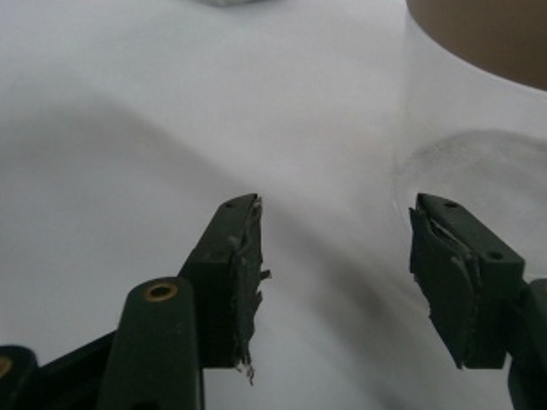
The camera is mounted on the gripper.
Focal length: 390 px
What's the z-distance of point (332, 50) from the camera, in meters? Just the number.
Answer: 0.216
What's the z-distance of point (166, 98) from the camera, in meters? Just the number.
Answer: 0.213
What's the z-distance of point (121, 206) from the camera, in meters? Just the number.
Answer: 0.171
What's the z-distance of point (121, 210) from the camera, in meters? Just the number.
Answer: 0.170
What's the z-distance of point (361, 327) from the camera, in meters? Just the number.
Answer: 0.121
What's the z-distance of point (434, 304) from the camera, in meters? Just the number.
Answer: 0.084
